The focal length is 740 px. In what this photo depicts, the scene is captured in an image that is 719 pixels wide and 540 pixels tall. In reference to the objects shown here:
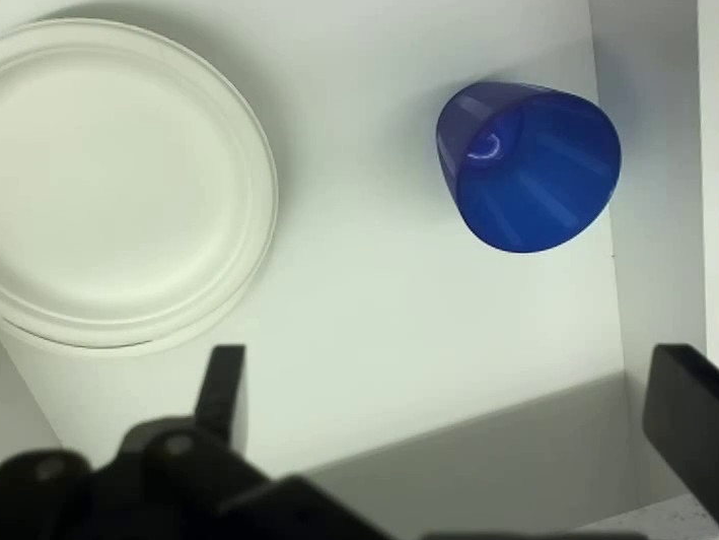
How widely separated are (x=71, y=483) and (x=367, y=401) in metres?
0.394

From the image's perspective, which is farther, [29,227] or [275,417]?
[275,417]

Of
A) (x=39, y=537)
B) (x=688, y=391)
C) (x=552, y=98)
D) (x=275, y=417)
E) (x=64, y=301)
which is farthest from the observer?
(x=275, y=417)

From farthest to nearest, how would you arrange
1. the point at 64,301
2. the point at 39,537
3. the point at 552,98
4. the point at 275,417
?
the point at 275,417, the point at 64,301, the point at 552,98, the point at 39,537

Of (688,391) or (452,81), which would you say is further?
(452,81)

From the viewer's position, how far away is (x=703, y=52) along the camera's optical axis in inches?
13.13

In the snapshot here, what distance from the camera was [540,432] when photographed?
0.500m

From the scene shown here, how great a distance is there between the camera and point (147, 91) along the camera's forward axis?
1.172 feet

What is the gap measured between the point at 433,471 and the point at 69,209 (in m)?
0.281

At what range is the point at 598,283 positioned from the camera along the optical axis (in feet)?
1.587

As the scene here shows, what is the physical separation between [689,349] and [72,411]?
38.8cm

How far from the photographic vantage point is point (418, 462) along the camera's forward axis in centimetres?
49.7

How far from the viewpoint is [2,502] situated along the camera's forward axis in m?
0.097

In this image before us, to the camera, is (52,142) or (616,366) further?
(616,366)

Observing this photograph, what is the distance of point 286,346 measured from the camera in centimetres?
46.1

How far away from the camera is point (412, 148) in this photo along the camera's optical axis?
1.375 feet

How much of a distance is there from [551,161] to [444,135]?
6.3cm

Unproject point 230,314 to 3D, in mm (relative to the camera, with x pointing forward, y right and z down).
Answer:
(443, -78, 27)

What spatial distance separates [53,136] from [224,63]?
0.308 ft

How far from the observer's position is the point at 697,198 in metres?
0.369

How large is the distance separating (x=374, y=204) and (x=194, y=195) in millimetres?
105

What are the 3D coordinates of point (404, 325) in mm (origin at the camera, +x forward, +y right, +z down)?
(469, 27, 35)

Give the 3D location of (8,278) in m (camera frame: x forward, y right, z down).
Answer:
(0.380, -0.186, 0.004)
